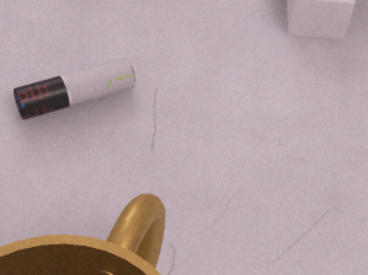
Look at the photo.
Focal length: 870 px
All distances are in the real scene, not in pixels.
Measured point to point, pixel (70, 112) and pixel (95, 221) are 6 centimetres apart.
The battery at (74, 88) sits 39 centimetres from the camera.
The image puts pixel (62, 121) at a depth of 39 centimetres.
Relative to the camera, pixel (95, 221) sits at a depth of 36 centimetres.
